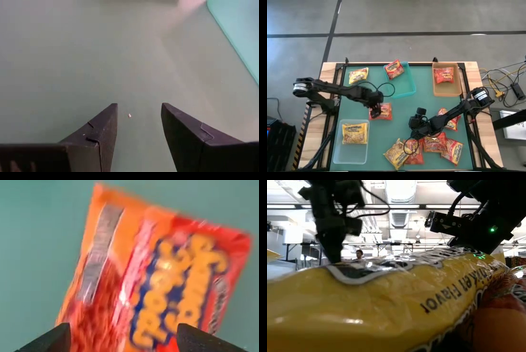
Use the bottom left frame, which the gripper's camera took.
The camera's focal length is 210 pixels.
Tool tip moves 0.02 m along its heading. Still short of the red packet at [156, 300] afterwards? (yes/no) Yes.
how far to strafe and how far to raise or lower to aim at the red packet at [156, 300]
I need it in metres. right 0.024, then up 0.004
